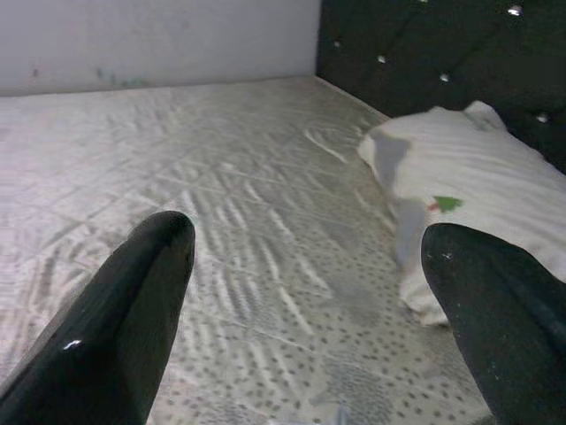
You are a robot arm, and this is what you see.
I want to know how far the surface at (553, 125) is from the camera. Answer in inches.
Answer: 29.5 in.
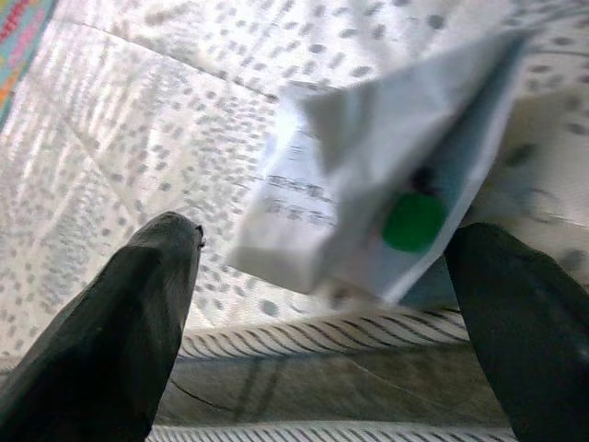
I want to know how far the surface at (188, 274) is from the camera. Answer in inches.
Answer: 3.6 in.
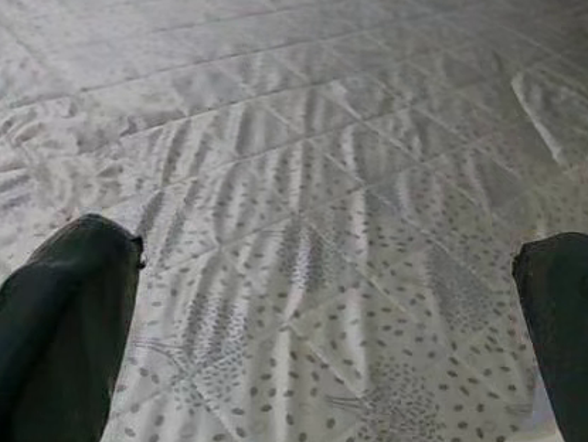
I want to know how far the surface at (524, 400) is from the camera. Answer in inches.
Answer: 18.1 in.
